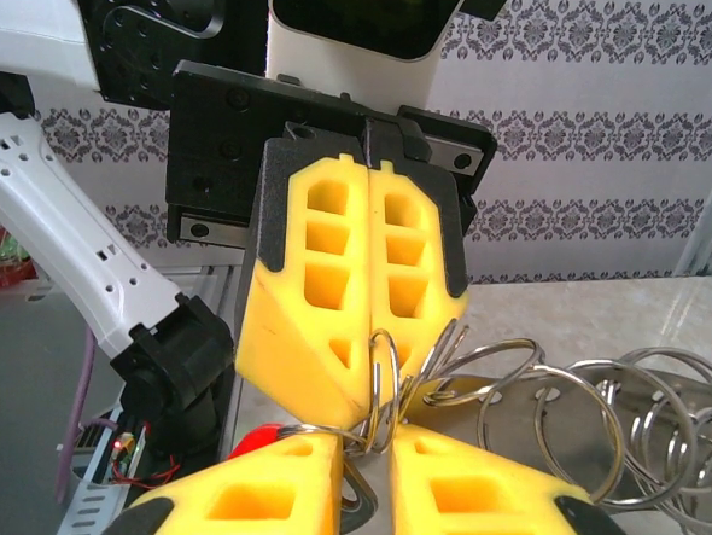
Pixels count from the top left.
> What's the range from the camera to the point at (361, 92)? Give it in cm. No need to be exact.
15
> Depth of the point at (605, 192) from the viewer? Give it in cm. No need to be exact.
72
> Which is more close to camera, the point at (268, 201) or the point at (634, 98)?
point at (268, 201)
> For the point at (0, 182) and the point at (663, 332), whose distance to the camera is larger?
point at (663, 332)
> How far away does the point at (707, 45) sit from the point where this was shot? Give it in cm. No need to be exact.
61
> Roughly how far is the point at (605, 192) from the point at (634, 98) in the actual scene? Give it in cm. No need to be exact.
14
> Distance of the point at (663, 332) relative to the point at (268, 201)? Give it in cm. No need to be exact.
67
